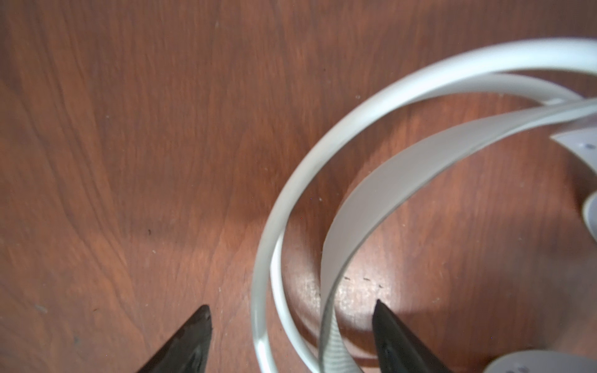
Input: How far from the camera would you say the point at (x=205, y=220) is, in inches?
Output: About 4.6 inches.
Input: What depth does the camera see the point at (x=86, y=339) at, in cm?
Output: About 13.4 centimetres.
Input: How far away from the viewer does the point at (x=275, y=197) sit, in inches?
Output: About 4.5 inches.
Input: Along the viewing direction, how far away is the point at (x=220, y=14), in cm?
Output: About 9.5 centimetres.
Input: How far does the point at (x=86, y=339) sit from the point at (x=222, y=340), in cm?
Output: About 8.8 centimetres.
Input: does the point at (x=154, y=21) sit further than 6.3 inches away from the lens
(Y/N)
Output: N.
